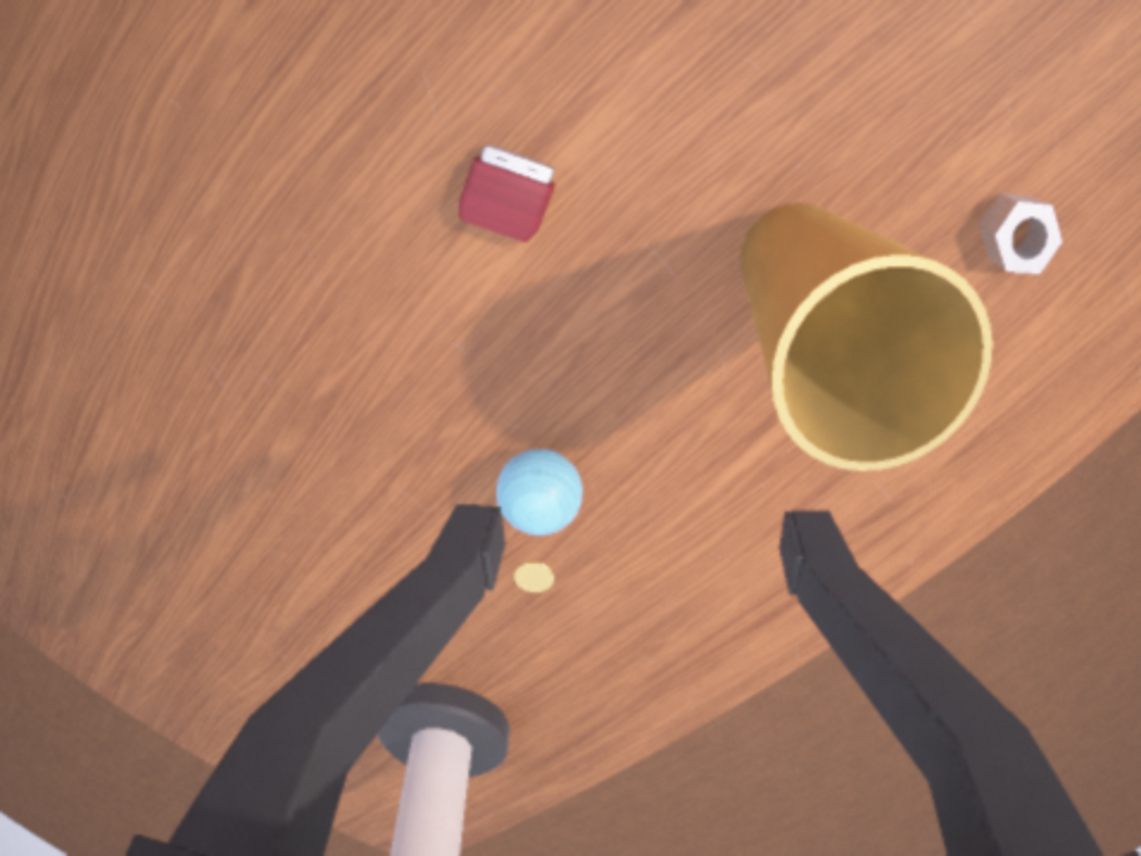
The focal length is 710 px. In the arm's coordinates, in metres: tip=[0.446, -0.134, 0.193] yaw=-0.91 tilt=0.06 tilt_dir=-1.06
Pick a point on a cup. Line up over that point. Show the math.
Cup: at (861, 338)
Spot straight below the gripper: (620, 259)
Gap right in the image ~ 0.093 m
Gap up in the image ~ -0.017 m
Image right, in the arm's axes = (cos(yaw), sin(yaw)) = (cos(-0.91), sin(-0.91)) = (0.614, -0.790)
Image up, in the arm's axes = (-sin(yaw), cos(yaw)) = (0.790, 0.614)
Move = gap right * image right + gap up * image up = 0.093 * (0.614, -0.790) + (-0.017) * (0.790, 0.614) = (0.044, -0.084) m
Target = tip + move = (0.446, -0.134) + (0.044, -0.084) = (0.490, -0.218) m
Distance to move = sqrt(0.044**2 + (-0.084)**2) = 0.095 m
Already lined up (within 0.02 m)? 0.095 >= 0.02, so no
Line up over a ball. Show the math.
Ball: at (538, 491)
Spot straight below the gripper: (620, 259)
Gap right in the image ~ -0.036 m
Gap up in the image ~ -0.092 m
Image right, in the arm's axes = (cos(yaw), sin(yaw)) = (cos(-0.91), sin(-0.91)) = (0.614, -0.790)
Image up, in the arm's axes = (-sin(yaw), cos(yaw)) = (0.790, 0.614)
Move = gap right * image right + gap up * image up = -0.036 * (0.614, -0.790) + (-0.092) * (0.790, 0.614) = (-0.095, -0.028) m
Target = tip + move = (0.446, -0.134) + (-0.095, -0.028) = (0.351, -0.162) m
Distance to move = sqrt((-0.095)**2 + (-0.028)**2) = 0.099 m
Already lined up (within 0.02 m)? 0.099 >= 0.02, so no
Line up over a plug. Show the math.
Plug: at (507, 193)
Spot straight below the gripper: (620, 259)
Gap right in the image ~ -0.044 m
Gap up in the image ~ 0.032 m
Image right, in the arm's axes = (cos(yaw), sin(yaw)) = (cos(-0.91), sin(-0.91)) = (0.614, -0.790)
Image up, in the arm's axes = (-sin(yaw), cos(yaw)) = (0.790, 0.614)
Move = gap right * image right + gap up * image up = -0.044 * (0.614, -0.790) + 0.032 * (0.790, 0.614) = (-0.002, 0.054) m
Target = tip + move = (0.446, -0.134) + (-0.002, 0.054) = (0.444, -0.080) m
Distance to move = sqrt((-0.002)**2 + 0.054**2) = 0.054 m
Already lined up (within 0.02 m)? 0.054 >= 0.02, so no
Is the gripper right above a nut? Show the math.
Nut: at (1035, 238)
Spot straight below the gripper: (620, 259)
Gap right in the image ~ 0.191 m
Gap up in the image ~ 0.020 m
Image right, in the arm's axes = (cos(yaw), sin(yaw)) = (cos(-0.91), sin(-0.91)) = (0.614, -0.790)
Image up, in the arm's axes = (-sin(yaw), cos(yaw)) = (0.790, 0.614)
Move = gap right * image right + gap up * image up = 0.191 * (0.614, -0.790) + 0.020 * (0.790, 0.614) = (0.133, -0.139) m
Target = tip + move = (0.446, -0.134) + (0.133, -0.139) = (0.579, -0.273) m
Distance to move = sqrt(0.133**2 + (-0.139)**2) = 0.192 m
Lined up (within 0.02 m)? 0.192 >= 0.02, so no
